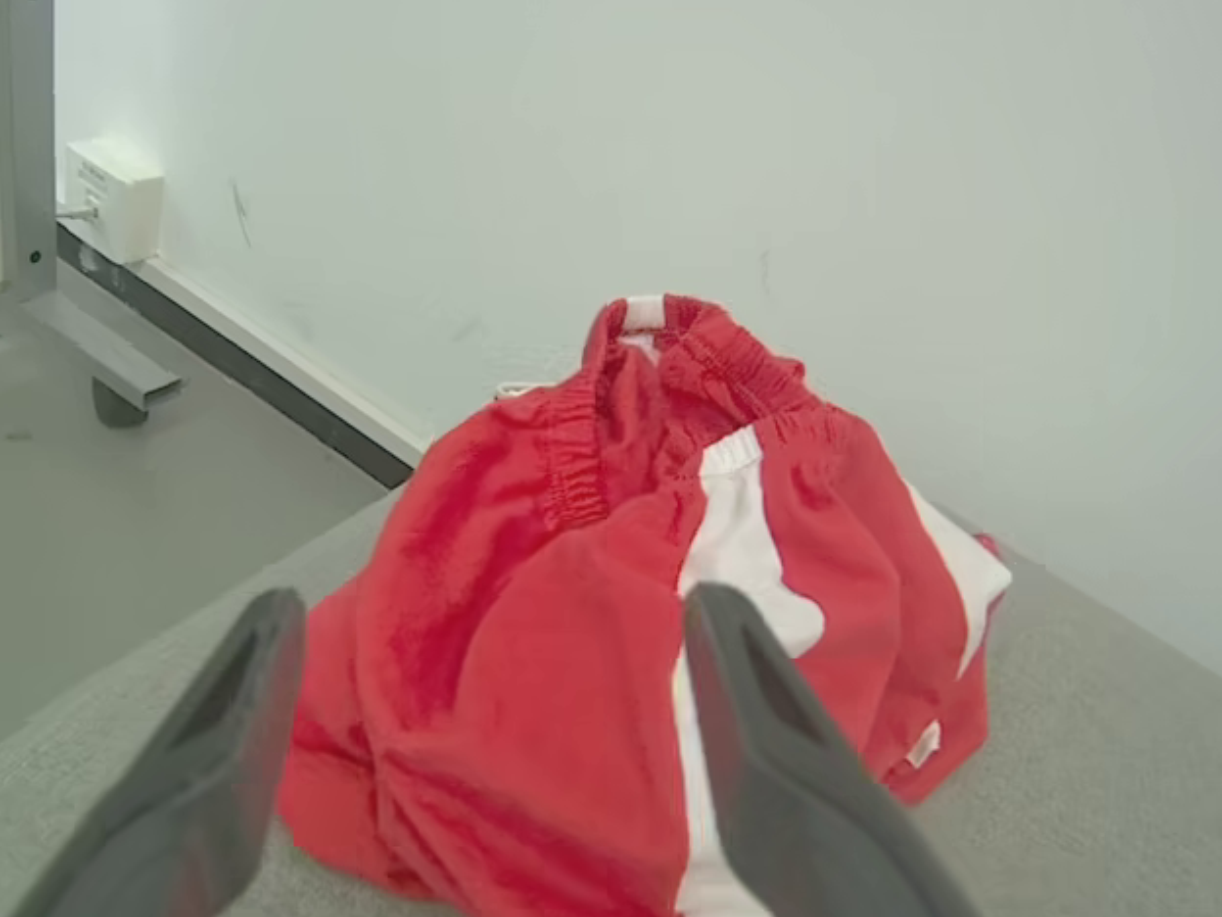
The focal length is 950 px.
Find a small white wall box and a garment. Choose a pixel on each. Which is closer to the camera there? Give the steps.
Small white wall box: pixel (112, 179), depth ≈ 90.4 cm
Garment: pixel (494, 780), depth ≈ 22.9 cm
Comparison: 22.9 < 90.4
Closer to the camera: garment
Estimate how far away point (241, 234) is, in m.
0.869
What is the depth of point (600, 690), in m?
0.243
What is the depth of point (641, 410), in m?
0.323
